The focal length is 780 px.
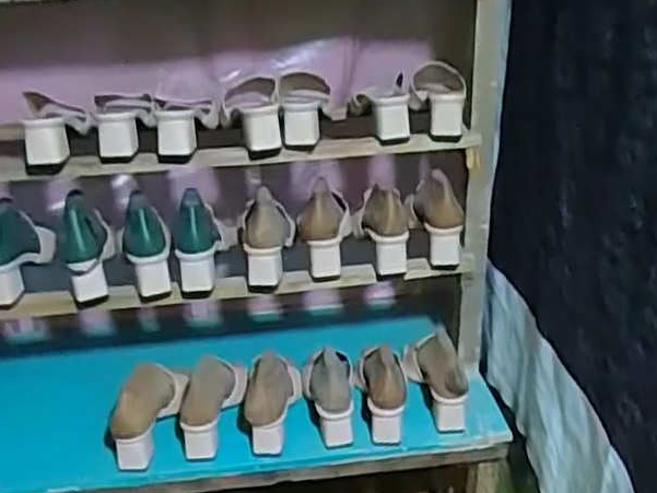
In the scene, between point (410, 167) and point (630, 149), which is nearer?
point (630, 149)

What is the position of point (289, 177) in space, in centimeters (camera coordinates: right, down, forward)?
(-7.5, -13.2, 151.0)

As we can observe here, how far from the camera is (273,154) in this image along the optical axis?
3.737ft

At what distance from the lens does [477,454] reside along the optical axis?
1.277 m

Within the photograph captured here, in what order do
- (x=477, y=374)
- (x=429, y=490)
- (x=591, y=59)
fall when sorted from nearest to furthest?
(x=591, y=59) < (x=477, y=374) < (x=429, y=490)

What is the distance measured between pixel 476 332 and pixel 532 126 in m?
0.373

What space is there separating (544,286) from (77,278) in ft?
2.251

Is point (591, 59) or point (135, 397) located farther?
point (135, 397)

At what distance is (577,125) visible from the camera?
105.0 cm

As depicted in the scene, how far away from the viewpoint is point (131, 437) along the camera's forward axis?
1159 mm

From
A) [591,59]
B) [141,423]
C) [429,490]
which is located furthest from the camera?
[429,490]

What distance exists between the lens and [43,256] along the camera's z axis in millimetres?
1286

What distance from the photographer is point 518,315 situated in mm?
1368

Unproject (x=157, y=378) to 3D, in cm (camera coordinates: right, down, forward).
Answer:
(-26.5, 20.6, 122.6)

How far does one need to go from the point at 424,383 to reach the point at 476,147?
0.429 metres

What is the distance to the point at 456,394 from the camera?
122.8 cm

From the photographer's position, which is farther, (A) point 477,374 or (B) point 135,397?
(A) point 477,374

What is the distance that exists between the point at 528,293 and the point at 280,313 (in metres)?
0.654

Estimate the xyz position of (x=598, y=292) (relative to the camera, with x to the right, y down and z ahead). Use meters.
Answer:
(0.337, 0.057, 0.964)

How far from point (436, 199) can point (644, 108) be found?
52.5cm

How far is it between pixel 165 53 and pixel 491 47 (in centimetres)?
52.8

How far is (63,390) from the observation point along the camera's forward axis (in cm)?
139.1

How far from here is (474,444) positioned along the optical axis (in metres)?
1.264
